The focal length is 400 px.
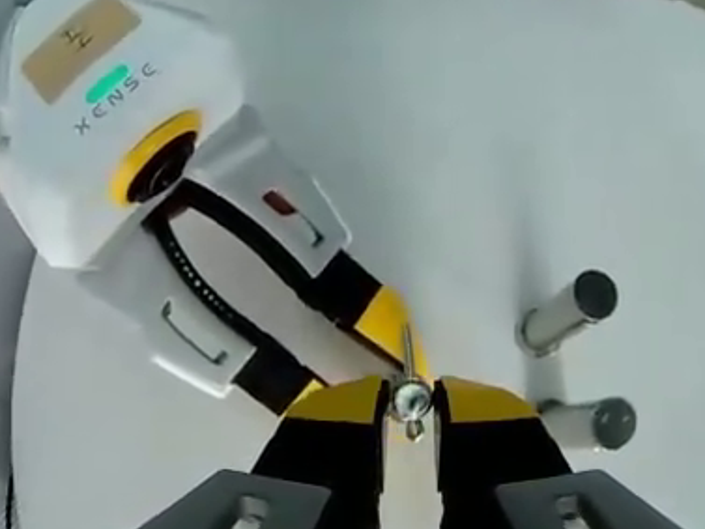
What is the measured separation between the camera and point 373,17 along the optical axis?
28.5 centimetres

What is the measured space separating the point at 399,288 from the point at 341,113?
0.124 m

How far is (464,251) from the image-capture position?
0.665 ft

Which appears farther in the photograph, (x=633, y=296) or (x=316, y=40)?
(x=316, y=40)

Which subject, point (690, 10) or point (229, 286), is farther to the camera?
point (690, 10)

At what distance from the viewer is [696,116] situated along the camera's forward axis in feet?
0.737

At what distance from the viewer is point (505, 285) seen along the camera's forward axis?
0.193 m

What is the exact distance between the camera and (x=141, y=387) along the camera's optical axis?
187mm

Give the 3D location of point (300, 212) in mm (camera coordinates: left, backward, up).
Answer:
(19, -139, 18)

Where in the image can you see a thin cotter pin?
(410, 357)

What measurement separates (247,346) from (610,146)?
25.1 centimetres

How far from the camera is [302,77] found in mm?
262

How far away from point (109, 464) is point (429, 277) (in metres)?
0.208

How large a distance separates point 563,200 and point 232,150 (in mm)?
184

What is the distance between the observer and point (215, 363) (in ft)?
0.415

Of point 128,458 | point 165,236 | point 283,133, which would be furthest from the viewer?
point 283,133

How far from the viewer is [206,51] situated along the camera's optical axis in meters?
0.062

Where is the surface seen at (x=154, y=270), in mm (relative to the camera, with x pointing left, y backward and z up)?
(64, -118, -4)
